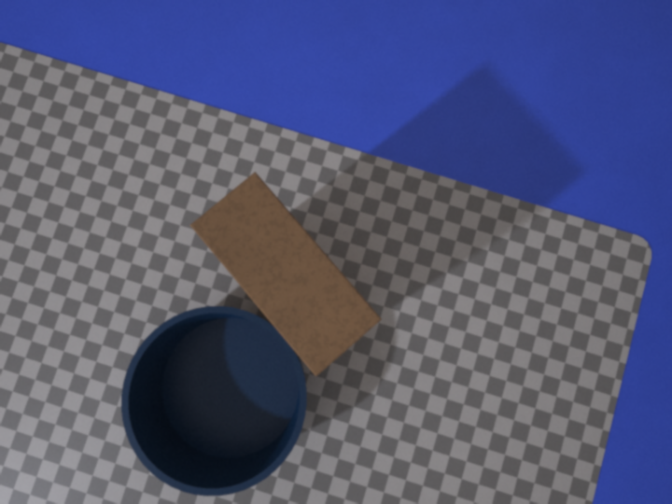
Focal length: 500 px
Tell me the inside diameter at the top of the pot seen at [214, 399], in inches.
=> 4
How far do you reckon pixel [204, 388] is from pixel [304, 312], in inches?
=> 6
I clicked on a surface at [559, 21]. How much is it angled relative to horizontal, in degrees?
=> 0
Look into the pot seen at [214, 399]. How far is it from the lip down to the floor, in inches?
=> 2
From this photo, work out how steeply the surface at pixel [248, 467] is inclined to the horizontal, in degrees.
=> 85
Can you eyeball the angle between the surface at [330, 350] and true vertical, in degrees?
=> 90
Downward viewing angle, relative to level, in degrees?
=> 84
